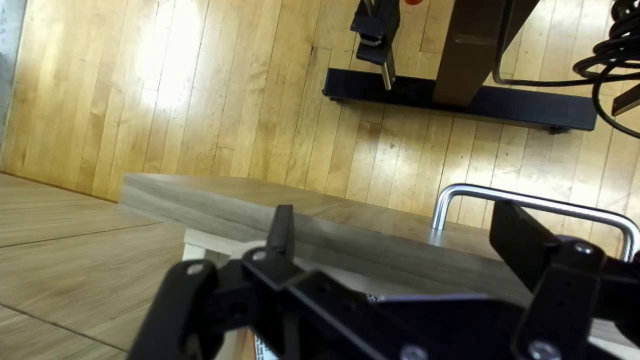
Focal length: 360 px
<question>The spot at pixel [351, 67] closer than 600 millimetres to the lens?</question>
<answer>No</answer>
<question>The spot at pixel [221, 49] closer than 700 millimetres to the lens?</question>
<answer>No</answer>
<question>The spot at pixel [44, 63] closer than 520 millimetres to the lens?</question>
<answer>No</answer>
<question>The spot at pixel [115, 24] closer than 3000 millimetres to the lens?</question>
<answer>Yes</answer>
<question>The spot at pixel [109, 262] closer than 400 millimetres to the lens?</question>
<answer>No</answer>
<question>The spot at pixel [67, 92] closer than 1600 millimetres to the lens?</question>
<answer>Yes</answer>
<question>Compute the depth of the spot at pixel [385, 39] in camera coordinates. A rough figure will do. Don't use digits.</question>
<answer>Two hundred fifty-six millimetres</answer>
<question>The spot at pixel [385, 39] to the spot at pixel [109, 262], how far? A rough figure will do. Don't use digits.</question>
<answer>Five hundred sixty-one millimetres</answer>
